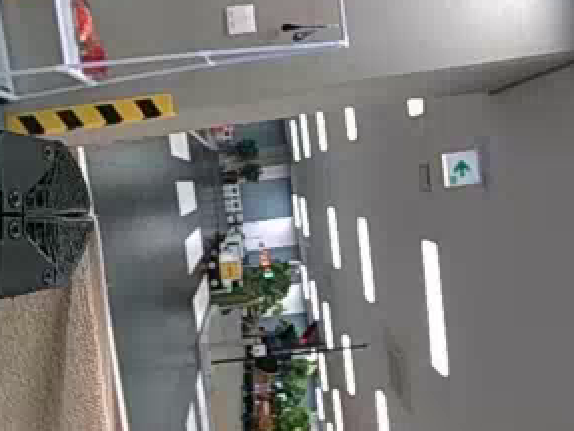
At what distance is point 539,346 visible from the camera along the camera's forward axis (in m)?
2.772

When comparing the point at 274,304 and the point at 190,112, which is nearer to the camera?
the point at 190,112

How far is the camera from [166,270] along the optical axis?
4991 millimetres

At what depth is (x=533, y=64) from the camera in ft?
7.185

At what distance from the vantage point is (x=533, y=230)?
2.667 metres

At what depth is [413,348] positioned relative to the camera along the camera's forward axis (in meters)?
5.076

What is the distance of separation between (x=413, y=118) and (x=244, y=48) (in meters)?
2.732

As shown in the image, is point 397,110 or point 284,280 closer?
point 397,110

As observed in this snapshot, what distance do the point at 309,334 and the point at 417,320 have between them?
2459 mm

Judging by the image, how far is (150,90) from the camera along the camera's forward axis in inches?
75.44

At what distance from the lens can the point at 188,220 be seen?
7.158 metres

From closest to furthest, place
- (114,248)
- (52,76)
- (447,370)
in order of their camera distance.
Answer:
(52,76), (114,248), (447,370)

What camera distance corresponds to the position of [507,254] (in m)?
2.957

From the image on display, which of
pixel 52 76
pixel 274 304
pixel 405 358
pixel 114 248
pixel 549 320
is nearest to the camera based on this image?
pixel 52 76

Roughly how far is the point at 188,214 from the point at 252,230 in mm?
3244

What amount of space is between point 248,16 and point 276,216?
27.804ft

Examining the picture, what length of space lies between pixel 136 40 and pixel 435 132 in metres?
2.654

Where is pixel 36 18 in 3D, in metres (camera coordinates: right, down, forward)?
(-1.146, -0.904, 1.841)

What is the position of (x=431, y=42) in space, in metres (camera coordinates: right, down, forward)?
(0.633, -0.766, 1.991)

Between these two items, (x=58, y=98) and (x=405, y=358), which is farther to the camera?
(x=405, y=358)

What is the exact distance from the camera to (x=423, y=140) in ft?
13.139

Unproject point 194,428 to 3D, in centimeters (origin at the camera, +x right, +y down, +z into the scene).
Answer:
(-113.3, 258.8, 514.7)

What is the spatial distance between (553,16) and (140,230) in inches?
136.63
